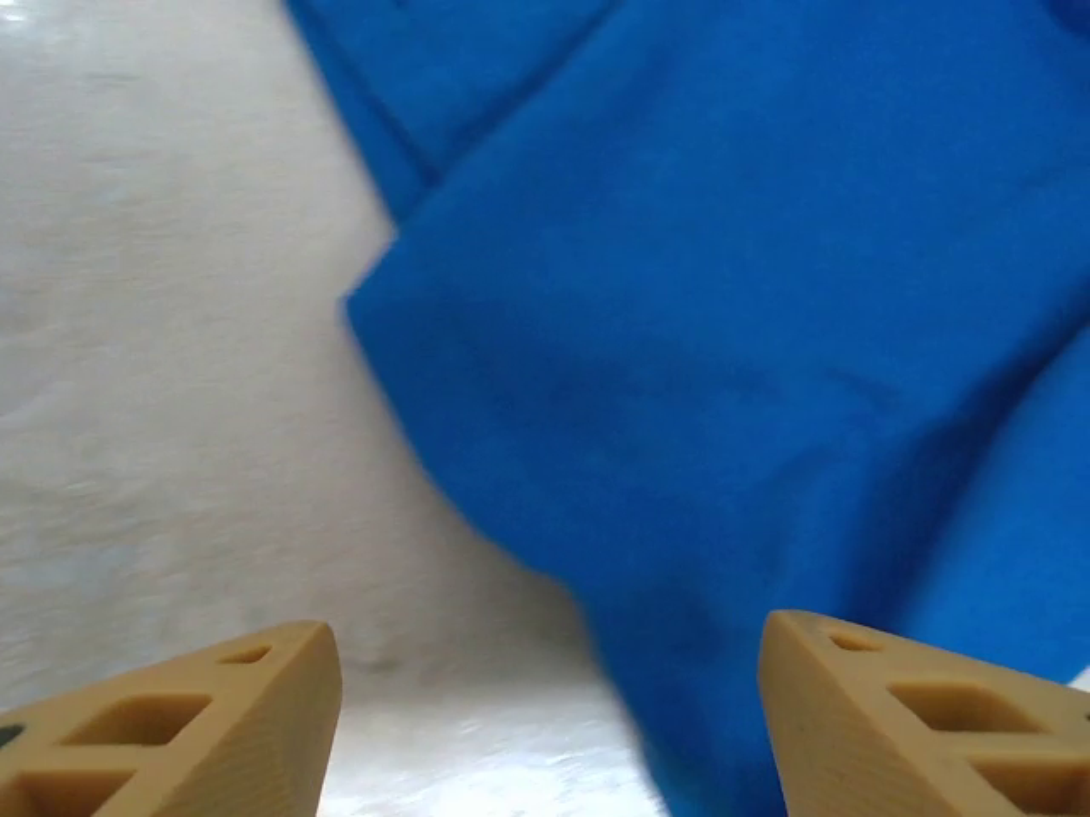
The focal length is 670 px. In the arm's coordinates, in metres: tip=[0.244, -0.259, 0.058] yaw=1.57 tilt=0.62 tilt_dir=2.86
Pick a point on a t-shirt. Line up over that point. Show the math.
T-shirt: at (733, 341)
Going straight down, the gripper lands at: (503, 600)
Error right in the image ~ 0.048 m
Error up in the image ~ 0.054 m
Image right, in the arm's axes = (cos(yaw), sin(yaw)) = (cos(1.57), sin(1.57)) = (0.001, 1.000)
Image up, in the arm's axes = (-sin(yaw), cos(yaw)) = (-1.000, 0.001)
Move = error right * image right + error up * image up = 0.048 * (0.001, 1.000) + 0.054 * (-1.000, 0.001) = (-0.054, 0.048) m
New position = tip + move = (0.244, -0.259) + (-0.054, 0.048) = (0.190, -0.211) m
Distance to move = sqrt((-0.054)**2 + 0.048**2) = 0.072 m
Lined up to begin with (within 0.02 m)? 0.072 >= 0.02, so no
